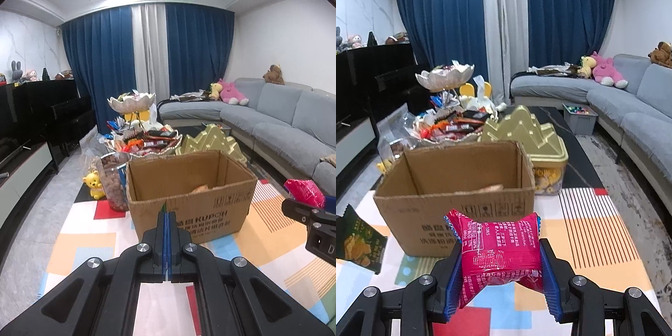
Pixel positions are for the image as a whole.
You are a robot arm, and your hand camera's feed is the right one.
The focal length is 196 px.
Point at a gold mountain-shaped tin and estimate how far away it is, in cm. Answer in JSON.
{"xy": [531, 137], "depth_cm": 38.6}
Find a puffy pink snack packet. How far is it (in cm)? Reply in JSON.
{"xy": [499, 242], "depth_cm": 9.8}
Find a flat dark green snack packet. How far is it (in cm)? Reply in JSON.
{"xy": [356, 244], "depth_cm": 15.1}
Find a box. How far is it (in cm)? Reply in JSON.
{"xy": [455, 204], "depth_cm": 24.6}
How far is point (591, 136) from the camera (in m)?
1.606
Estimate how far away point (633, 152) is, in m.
1.000
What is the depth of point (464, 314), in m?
0.255
